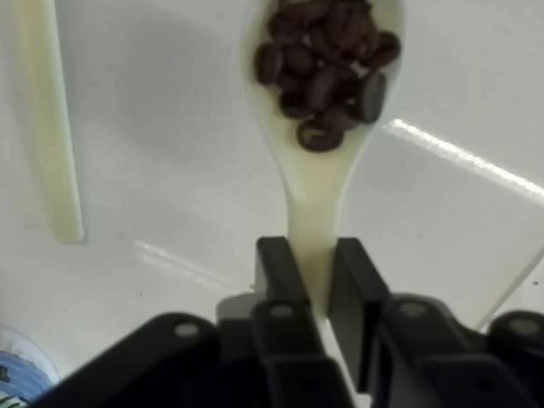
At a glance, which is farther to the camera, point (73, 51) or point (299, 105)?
point (73, 51)

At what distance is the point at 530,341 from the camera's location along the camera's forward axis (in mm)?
123

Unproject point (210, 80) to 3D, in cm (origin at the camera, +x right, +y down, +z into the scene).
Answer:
(-1.9, -3.9, 20.9)

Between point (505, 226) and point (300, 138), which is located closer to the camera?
point (300, 138)

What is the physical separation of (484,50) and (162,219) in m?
0.114

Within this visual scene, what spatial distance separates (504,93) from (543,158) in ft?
0.086

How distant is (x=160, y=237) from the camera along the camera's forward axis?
0.229 metres

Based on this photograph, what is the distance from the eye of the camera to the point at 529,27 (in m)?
0.210

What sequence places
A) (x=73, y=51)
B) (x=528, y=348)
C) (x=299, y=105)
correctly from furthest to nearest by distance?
1. (x=73, y=51)
2. (x=299, y=105)
3. (x=528, y=348)

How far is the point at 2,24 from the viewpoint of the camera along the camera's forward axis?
19.7 cm

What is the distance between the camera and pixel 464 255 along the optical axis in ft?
0.784

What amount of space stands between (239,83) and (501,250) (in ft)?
0.348

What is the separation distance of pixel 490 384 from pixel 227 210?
135 millimetres

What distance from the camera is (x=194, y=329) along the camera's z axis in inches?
4.63

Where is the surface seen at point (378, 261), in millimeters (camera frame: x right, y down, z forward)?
(36, 20, 238)

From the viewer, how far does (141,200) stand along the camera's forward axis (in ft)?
0.734

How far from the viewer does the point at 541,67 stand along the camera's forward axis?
21.5 cm

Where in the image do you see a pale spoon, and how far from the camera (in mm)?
(318, 185), 175 mm

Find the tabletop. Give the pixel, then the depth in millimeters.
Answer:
(169,185), 222 millimeters
